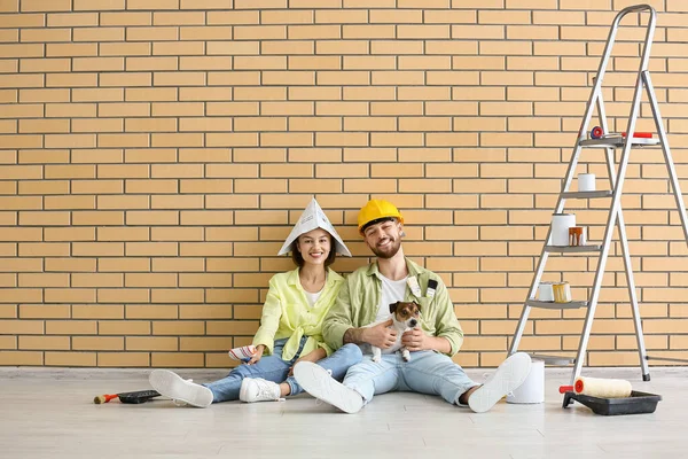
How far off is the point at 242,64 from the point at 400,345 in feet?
5.55

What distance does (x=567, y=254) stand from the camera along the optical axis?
429 cm

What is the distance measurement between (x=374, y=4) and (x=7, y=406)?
2.64 metres

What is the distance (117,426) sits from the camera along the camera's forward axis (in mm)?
3014

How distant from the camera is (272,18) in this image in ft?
14.0

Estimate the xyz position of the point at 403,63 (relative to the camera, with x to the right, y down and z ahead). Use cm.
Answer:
(31, -87, 427)

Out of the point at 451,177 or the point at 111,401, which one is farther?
the point at 451,177

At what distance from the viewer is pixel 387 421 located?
311 centimetres

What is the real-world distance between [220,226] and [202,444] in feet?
5.72

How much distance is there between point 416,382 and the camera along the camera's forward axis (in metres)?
3.74

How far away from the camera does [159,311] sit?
4.26m

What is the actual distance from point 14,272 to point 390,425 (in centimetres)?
234

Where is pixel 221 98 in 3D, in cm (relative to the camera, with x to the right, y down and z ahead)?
(-64, -69, 428)

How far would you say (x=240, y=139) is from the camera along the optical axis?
427 centimetres

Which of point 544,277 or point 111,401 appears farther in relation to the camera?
point 544,277

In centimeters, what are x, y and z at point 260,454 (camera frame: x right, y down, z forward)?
(-26, 71, 256)

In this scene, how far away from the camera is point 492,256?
427 cm

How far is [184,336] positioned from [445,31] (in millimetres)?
2109

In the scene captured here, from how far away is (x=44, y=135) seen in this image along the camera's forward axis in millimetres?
4301

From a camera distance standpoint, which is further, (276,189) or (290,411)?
(276,189)

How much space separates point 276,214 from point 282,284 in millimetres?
407
